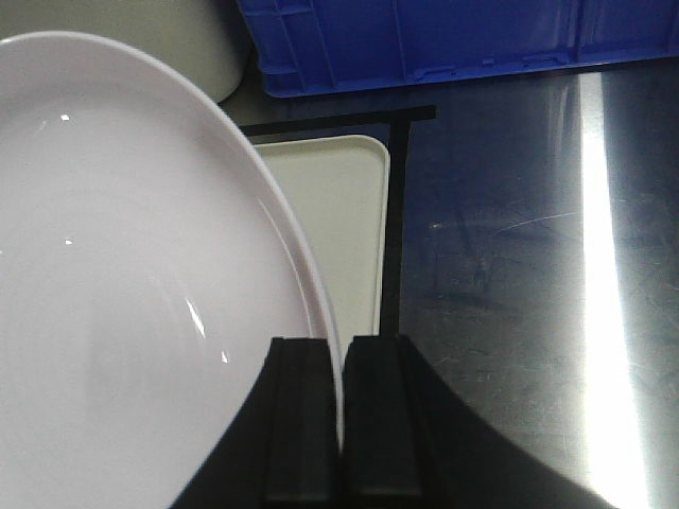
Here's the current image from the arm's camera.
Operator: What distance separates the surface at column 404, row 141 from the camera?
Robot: 42.4 cm
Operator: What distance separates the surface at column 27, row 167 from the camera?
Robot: 17.5 cm
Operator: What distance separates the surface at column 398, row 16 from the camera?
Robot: 41.5 cm
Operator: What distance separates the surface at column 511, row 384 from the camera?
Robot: 29.1 cm
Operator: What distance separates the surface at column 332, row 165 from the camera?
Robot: 42.4 cm
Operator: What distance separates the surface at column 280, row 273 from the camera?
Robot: 14.9 cm
